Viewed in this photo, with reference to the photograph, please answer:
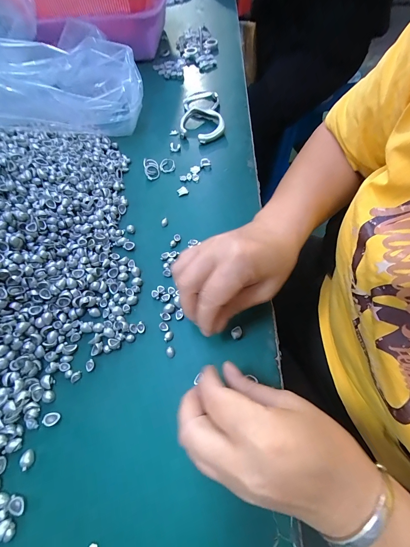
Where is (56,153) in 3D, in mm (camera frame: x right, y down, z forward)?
(-195, -157, 339)

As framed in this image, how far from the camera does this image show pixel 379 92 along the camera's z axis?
0.215m

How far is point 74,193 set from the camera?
323 millimetres

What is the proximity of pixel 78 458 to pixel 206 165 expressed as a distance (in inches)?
13.93

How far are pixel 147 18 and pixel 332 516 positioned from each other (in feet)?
2.103

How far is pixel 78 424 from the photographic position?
22.3 centimetres

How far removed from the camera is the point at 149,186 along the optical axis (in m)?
0.357

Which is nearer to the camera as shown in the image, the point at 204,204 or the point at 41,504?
the point at 41,504

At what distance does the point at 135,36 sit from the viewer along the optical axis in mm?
428

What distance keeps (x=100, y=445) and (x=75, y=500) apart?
1.46 inches

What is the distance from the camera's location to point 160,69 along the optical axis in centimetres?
47.1

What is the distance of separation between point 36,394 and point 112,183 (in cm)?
26.3

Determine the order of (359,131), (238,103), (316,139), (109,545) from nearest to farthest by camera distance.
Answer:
(109,545) < (359,131) < (316,139) < (238,103)

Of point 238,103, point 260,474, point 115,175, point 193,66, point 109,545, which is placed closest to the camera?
point 260,474

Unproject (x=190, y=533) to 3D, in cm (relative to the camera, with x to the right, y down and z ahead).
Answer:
(-1.1, 18.7, 18.6)

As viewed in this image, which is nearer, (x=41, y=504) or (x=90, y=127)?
(x=41, y=504)

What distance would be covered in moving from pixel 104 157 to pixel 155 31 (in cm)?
28.5

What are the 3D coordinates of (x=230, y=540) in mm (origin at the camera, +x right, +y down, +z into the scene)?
(18, 188, 182)

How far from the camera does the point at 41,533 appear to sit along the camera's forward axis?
0.190 meters

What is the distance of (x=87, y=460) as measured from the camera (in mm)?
209

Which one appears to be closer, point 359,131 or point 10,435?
point 10,435

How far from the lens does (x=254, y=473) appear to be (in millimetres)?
142

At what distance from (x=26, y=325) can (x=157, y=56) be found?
0.534 m
